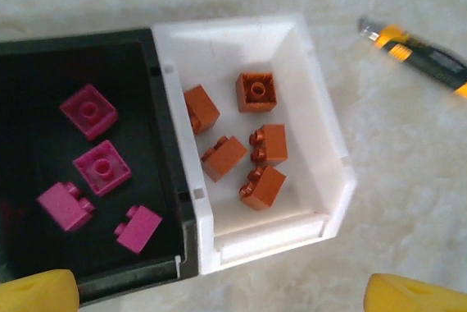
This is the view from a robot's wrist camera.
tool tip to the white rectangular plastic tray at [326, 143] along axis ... 161 mm
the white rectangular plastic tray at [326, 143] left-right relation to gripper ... Right
